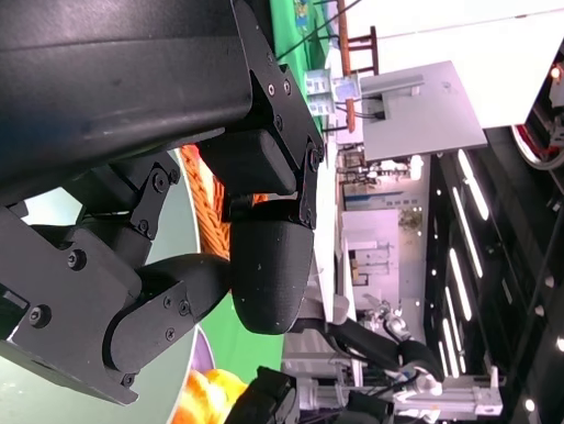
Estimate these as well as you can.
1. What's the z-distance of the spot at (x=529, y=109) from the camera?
2.264 meters.
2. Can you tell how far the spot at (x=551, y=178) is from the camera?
5.232 meters.
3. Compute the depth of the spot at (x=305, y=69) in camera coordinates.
0.974 meters.
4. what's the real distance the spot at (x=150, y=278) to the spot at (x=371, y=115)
1.462 meters.
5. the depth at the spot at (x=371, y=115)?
1.492 meters.
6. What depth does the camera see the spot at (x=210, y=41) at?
0.085 meters.
